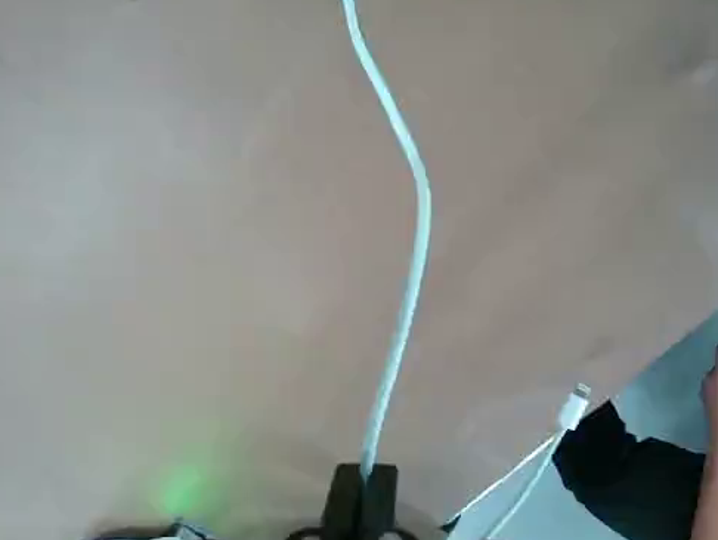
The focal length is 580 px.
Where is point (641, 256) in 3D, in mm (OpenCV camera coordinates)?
(207, -10, 408)

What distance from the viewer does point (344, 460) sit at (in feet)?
1.69

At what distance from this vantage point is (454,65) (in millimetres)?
364

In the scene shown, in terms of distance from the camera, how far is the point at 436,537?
0.55 metres

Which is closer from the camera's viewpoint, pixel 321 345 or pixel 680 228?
pixel 680 228

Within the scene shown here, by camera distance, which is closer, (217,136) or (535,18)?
(535,18)

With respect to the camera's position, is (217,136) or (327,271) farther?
(327,271)

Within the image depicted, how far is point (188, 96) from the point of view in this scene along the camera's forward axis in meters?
0.39

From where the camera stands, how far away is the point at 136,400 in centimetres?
49.9

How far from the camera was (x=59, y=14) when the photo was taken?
37.2 cm

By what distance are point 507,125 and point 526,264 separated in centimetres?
10.3

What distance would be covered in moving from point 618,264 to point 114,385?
0.42m

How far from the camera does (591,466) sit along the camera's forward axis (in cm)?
88.6

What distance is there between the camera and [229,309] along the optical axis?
0.45m

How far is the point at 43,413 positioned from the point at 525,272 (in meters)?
0.43

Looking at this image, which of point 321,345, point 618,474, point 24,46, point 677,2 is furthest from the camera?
point 618,474

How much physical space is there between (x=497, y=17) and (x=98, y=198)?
0.30m

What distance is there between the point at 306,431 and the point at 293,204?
0.21 meters

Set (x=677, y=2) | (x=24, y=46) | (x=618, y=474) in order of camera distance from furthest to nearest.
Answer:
1. (x=618, y=474)
2. (x=24, y=46)
3. (x=677, y=2)

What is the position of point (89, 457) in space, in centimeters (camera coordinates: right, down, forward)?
(-24.8, 17.3, 53.3)

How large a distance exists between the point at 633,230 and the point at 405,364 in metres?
0.20

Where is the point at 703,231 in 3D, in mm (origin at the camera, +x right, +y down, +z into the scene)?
(247, -28, 396)

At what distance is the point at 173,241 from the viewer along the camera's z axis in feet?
1.42
